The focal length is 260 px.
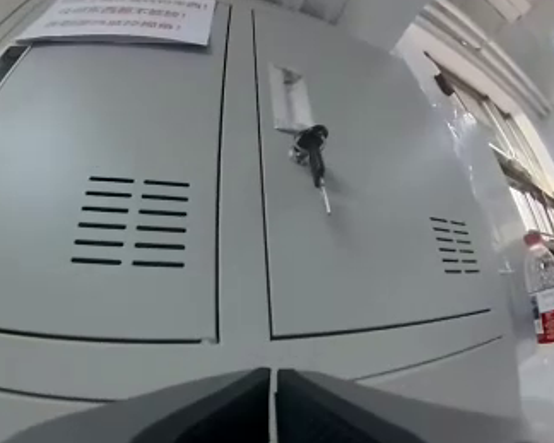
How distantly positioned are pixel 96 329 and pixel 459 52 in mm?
4994

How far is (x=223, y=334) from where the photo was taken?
131 mm

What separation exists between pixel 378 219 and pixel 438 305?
0.09 meters

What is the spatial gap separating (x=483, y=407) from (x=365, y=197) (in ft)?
0.75

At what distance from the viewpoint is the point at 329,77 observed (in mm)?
290

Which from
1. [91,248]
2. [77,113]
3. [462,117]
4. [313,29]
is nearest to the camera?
[91,248]

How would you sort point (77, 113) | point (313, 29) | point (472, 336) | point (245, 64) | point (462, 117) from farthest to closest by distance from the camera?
point (462, 117) → point (313, 29) → point (245, 64) → point (472, 336) → point (77, 113)

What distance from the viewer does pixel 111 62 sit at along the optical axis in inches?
7.60

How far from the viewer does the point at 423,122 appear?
1.092ft

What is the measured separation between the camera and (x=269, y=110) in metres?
0.23

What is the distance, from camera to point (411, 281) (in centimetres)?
19.6

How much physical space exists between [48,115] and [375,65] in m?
0.42

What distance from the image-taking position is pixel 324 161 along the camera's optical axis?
0.718 feet

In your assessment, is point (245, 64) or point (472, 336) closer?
point (472, 336)

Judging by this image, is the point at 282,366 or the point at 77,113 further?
the point at 77,113

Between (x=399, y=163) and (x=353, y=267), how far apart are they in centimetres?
14.6

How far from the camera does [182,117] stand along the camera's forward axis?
18.9cm

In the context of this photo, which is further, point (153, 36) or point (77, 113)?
point (153, 36)

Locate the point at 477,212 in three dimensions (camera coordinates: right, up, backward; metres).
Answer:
(0.259, 0.016, -0.289)

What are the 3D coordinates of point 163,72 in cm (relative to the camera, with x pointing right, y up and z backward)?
(-10.0, 13.5, -20.6)

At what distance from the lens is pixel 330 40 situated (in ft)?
1.15

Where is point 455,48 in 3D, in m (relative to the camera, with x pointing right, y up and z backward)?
(2.692, 2.668, -3.132)

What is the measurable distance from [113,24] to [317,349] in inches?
14.09
